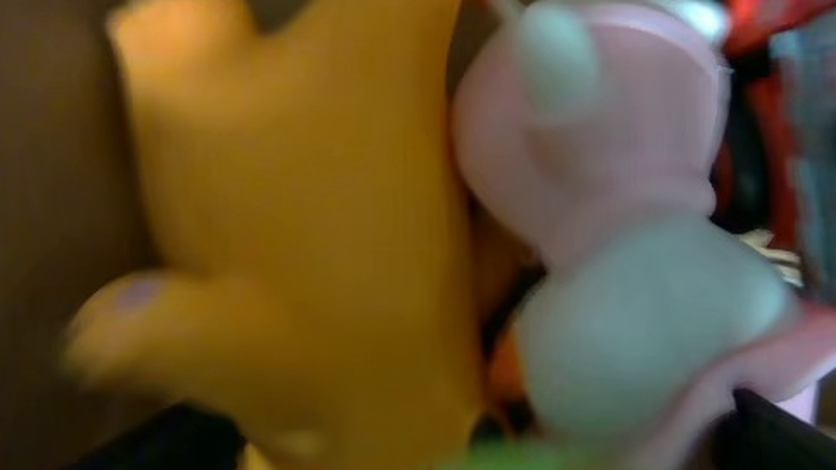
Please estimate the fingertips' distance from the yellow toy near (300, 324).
approx. 3.2 cm

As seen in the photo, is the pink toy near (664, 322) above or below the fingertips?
above

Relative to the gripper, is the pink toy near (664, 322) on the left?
no

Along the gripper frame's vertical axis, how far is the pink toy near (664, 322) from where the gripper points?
2.4 cm up

